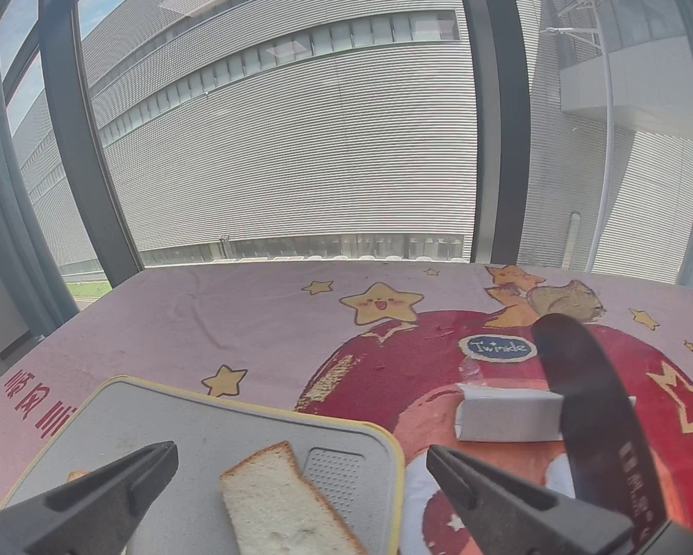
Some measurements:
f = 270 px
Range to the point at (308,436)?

0.135 metres

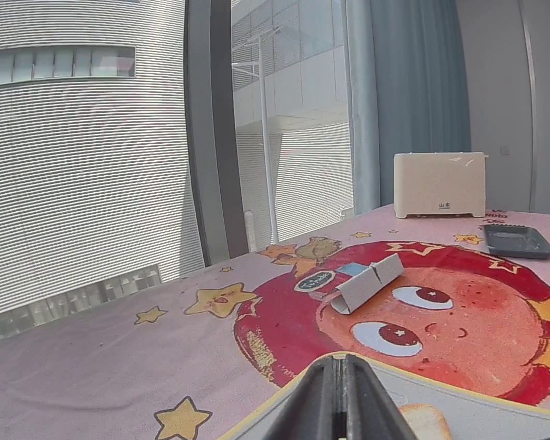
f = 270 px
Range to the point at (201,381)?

0.187 metres

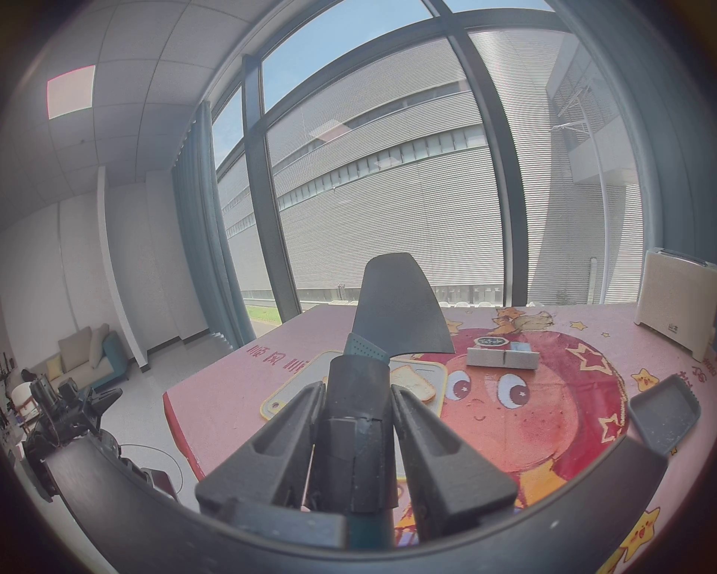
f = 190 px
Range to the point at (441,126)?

0.706 metres

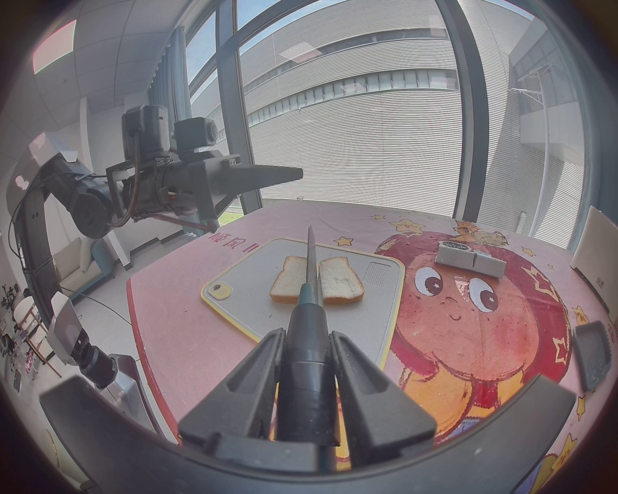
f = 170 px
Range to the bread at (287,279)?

0.210 metres

